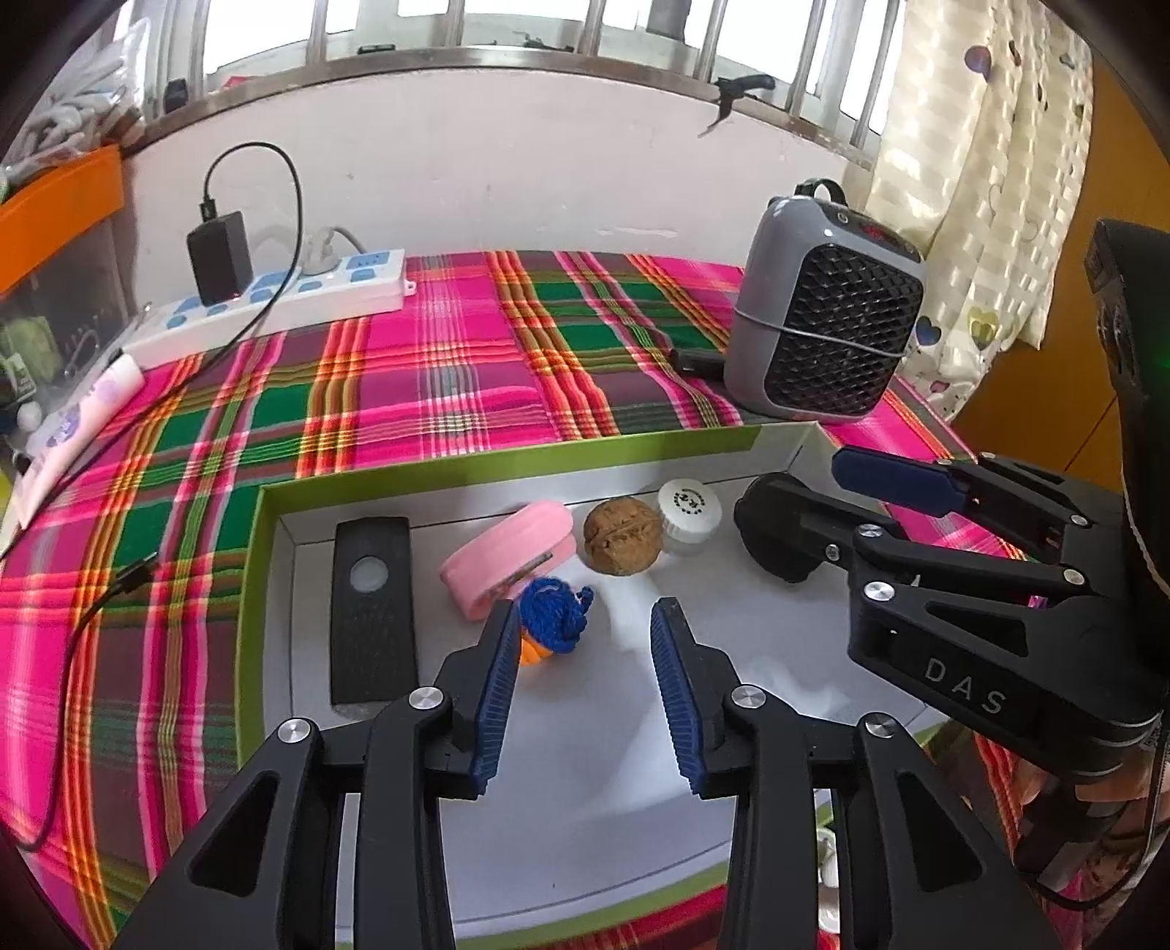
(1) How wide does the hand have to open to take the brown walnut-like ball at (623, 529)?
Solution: Probably around 2.8 centimetres.
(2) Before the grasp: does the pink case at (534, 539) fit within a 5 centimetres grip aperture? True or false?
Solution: true
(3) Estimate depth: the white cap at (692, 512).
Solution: Maybe 16.7 centimetres.
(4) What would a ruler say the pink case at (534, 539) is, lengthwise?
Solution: I'd guess 4.7 centimetres.
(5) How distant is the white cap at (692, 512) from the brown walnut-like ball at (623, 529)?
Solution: It's about 3.1 centimetres.
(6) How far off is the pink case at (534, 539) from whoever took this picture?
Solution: It's about 14.3 centimetres away.
